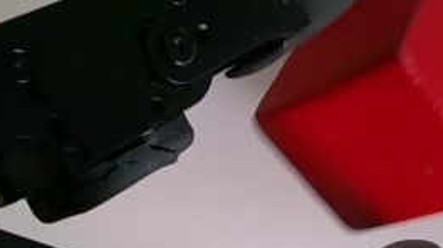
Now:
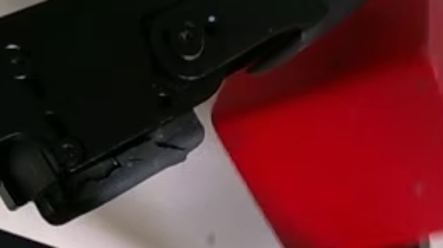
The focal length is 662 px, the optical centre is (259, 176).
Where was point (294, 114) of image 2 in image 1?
moved
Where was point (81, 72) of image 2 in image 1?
on the gripper
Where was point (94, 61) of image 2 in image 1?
on the gripper
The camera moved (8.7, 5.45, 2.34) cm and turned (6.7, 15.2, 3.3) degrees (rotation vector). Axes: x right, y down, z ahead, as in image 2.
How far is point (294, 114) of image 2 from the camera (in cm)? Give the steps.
Same point in image 1: it moved, so can't triangulate
Depth by eye ≈ 12.3 cm
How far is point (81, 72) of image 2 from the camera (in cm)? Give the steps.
Same point in image 1: it moves with the camera, so can't triangulate
Depth by eye ≈ 8.5 cm
